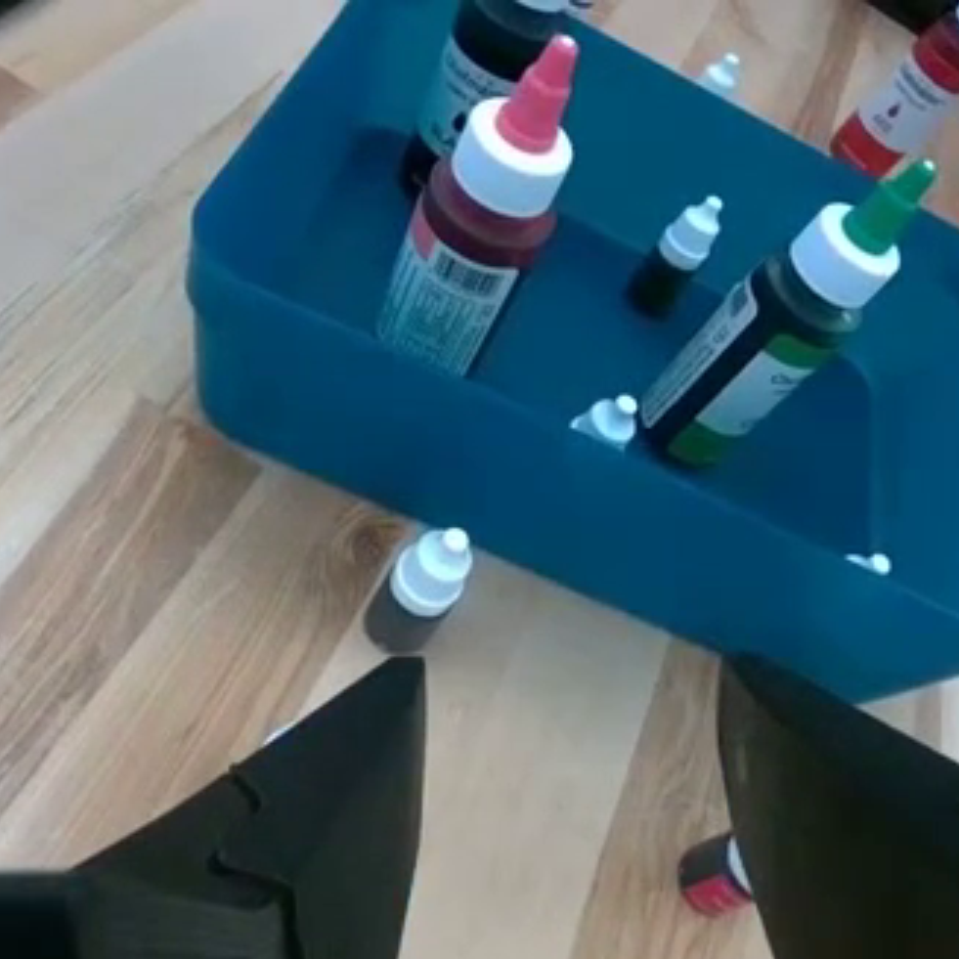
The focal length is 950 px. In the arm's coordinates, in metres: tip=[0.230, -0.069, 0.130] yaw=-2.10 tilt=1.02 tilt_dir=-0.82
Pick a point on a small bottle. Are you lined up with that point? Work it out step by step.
Small bottle: pixel (420, 582)
Where the gripper would land if it went straight down: (281, 945)
Error right in the picture ≈ 0.016 m
Error up in the picture ≈ 0.080 m
Picture right, in the arm's axes = (cos(yaw), sin(yaw)) = (cos(-2.10), sin(-2.10)) = (-0.505, -0.863)
Picture up, in the arm's axes = (-sin(yaw), cos(yaw)) = (0.863, -0.505)
Move = error right × picture right + error up × picture up = 0.016 × (-0.505, -0.863) + 0.080 × (0.863, -0.505) = (0.061, -0.054) m
New position = tip + move = (0.230, -0.069) + (0.061, -0.054) = (0.291, -0.123) m
Distance to move = √(0.061² + (-0.054)²) = 0.081 m
Lined up (within 0.02 m)? 0.081 ≥ 0.02, so no
